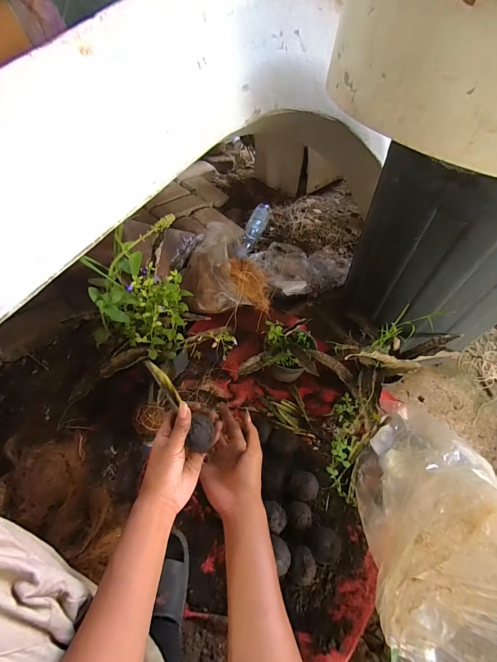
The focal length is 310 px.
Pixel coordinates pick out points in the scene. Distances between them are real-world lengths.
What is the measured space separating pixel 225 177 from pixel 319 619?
1532 millimetres

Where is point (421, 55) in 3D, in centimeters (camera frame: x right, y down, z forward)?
(22.1, -35.1, 39.7)

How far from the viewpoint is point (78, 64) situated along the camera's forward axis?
50.4 centimetres

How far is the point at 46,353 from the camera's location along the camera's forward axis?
844 mm

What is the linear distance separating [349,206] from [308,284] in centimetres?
67.7

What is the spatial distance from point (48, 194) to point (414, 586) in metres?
0.806

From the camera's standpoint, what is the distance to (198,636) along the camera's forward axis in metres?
0.522

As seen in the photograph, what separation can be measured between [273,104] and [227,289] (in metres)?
0.441

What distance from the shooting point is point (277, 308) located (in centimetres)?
100.2

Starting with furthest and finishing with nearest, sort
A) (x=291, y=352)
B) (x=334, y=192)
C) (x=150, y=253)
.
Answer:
(x=334, y=192) → (x=150, y=253) → (x=291, y=352)

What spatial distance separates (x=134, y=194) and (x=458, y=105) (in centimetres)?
52.5

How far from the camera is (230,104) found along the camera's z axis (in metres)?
0.664

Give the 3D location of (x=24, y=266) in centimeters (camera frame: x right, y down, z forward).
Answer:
(-37.3, -10.8, 51.8)

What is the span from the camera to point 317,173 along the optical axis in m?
1.365

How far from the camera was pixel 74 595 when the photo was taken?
300 mm

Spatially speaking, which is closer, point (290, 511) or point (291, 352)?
point (290, 511)

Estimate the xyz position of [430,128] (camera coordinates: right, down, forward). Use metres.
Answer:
(0.245, -0.273, 0.419)

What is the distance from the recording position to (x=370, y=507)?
2.118 ft

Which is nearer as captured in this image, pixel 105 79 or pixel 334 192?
pixel 105 79

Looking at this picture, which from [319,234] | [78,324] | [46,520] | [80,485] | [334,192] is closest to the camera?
[46,520]

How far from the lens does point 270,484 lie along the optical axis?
0.640 m

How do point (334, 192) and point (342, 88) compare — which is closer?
point (342, 88)

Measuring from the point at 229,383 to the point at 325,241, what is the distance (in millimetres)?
729
